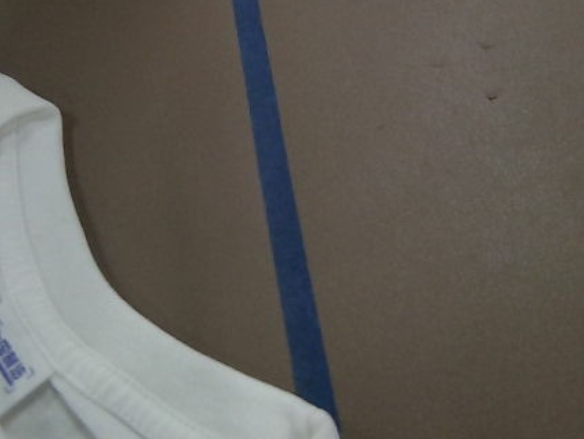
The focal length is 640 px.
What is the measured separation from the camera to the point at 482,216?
0.20m

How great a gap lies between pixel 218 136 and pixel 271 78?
30mm

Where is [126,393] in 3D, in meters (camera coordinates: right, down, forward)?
(-0.048, 0.050, 0.185)

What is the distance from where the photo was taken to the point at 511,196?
0.20 meters

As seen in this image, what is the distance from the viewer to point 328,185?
0.681 ft

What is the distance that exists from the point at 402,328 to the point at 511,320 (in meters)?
0.03

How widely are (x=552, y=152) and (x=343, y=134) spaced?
6.5 centimetres

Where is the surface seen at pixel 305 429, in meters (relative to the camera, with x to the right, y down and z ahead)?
(0.003, 0.055, 0.172)

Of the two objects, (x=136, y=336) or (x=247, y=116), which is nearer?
(x=136, y=336)

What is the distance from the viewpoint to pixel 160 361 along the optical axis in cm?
18.8

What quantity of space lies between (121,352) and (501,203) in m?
0.12

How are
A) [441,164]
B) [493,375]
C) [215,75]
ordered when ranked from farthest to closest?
[215,75], [441,164], [493,375]

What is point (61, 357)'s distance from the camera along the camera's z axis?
192mm

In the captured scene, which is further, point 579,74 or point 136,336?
point 579,74

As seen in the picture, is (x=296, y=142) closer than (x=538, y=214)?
No

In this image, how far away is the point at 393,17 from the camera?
23.4cm

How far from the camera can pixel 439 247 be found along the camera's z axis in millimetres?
195

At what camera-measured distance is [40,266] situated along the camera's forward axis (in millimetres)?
206

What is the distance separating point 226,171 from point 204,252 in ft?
0.10

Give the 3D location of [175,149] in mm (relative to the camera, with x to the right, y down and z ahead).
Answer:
(-41, -24, 221)

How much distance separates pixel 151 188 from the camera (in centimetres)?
21.5

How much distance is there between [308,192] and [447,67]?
6.6 centimetres

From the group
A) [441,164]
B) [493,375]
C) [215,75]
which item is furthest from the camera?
[215,75]
